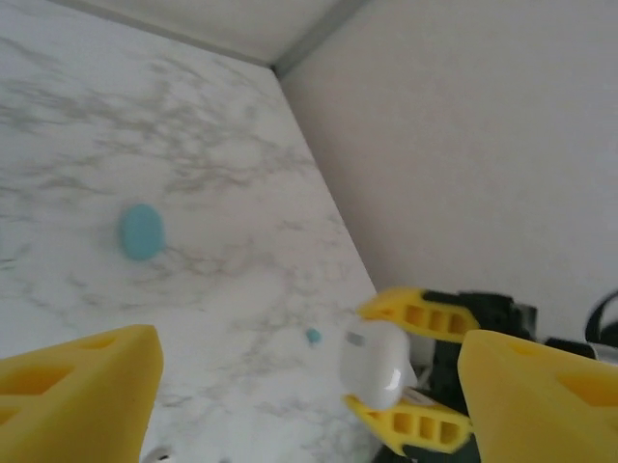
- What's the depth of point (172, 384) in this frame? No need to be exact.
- approximately 15 in
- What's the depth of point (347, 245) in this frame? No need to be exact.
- approximately 29 in
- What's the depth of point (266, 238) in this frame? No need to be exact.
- approximately 22 in
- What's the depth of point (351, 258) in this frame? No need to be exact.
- approximately 29 in
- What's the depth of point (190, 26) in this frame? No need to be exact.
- approximately 25 in
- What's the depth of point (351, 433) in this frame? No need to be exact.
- approximately 21 in
